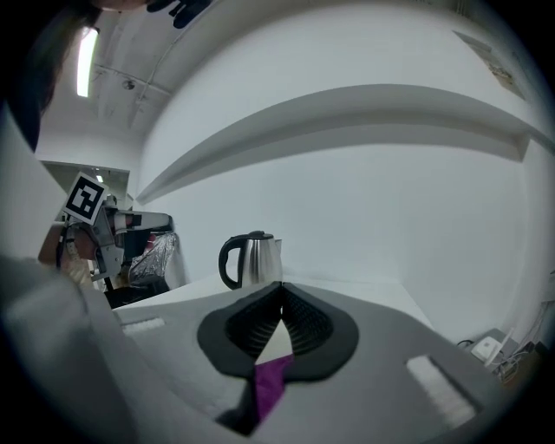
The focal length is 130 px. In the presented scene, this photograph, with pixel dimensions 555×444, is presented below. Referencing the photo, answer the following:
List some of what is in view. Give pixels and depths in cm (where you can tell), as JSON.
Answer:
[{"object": "cloth", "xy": [271, 383]}, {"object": "kettle", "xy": [251, 259], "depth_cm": 34.9}]

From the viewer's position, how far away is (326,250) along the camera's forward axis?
0.46 metres

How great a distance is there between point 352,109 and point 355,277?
0.59 m

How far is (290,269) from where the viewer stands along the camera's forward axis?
53.1 cm

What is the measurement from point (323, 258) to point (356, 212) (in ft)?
0.68

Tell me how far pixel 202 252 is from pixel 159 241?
1.713 feet

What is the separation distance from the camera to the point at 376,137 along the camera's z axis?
34.4 cm

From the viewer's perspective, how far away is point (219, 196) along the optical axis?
0.70 meters

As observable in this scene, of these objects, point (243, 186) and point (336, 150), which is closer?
point (336, 150)

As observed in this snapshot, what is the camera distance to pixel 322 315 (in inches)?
2.54

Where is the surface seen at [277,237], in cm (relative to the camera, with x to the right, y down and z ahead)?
(-1.1, 7.5, 55.0)

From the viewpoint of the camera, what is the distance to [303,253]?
503mm

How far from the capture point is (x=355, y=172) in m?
0.39

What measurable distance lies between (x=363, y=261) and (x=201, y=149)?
91.2cm

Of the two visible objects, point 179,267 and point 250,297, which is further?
point 179,267

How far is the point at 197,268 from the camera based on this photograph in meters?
0.84

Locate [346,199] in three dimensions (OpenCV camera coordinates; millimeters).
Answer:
(228, -70, 416)
